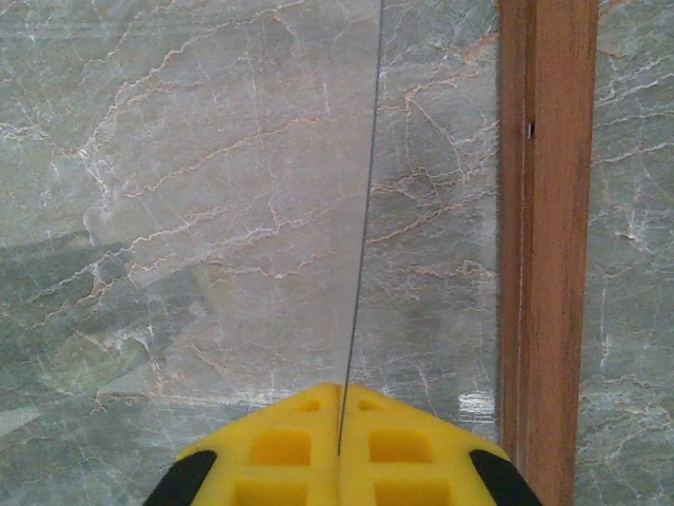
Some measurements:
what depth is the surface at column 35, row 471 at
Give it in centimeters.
19.1 cm or so.
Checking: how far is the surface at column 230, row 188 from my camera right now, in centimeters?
Approximately 14.6 cm.
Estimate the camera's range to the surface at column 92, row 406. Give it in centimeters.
Maybe 17.7 cm.
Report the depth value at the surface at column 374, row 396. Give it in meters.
Close to 0.083 m.
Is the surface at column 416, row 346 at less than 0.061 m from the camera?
no
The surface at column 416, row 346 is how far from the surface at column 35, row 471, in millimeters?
roughly 189 mm
